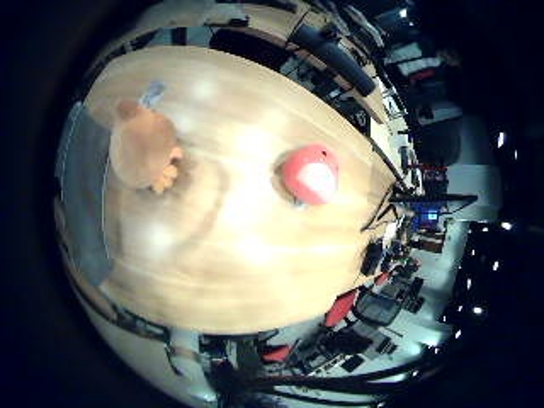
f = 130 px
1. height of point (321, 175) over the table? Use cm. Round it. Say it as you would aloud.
nine centimetres
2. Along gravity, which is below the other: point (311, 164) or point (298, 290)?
point (298, 290)
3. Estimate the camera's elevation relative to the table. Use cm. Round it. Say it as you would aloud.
twenty-five centimetres
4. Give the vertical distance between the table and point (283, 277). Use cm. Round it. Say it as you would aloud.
zero centimetres
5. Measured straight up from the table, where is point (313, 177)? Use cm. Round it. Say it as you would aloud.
eight centimetres
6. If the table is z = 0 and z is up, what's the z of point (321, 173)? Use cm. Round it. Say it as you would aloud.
nine centimetres
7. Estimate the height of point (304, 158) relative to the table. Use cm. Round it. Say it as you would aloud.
seven centimetres
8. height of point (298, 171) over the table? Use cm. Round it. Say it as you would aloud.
seven centimetres
